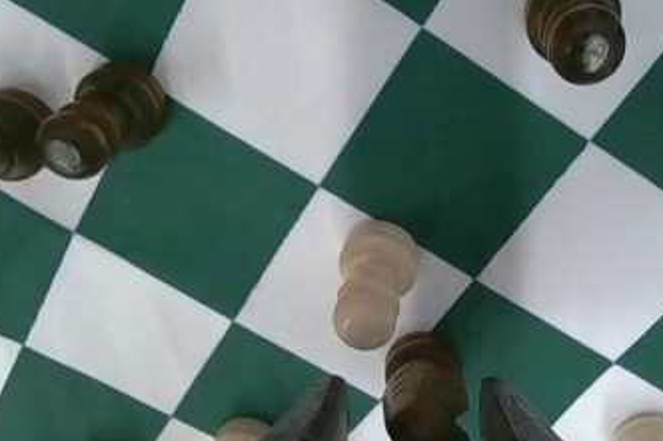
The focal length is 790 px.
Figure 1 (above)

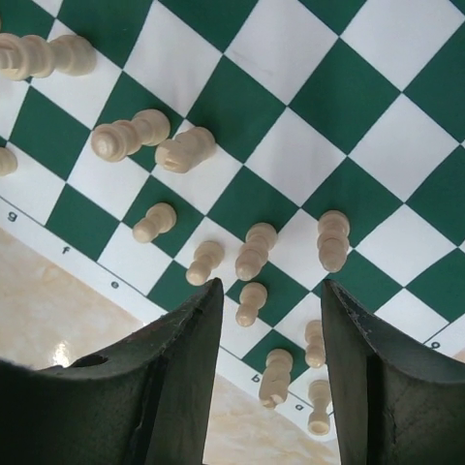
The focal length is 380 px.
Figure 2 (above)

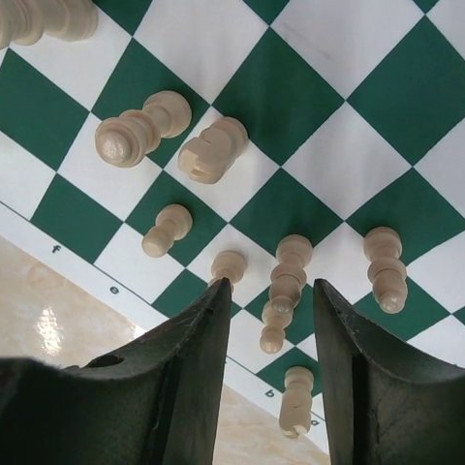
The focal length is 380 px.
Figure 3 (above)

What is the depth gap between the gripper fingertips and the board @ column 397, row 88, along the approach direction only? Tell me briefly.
Still 4.9cm.
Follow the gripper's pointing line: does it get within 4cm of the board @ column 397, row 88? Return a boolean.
false
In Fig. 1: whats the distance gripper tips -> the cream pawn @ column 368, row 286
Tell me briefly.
About 2.3cm from the cream pawn @ column 368, row 286.
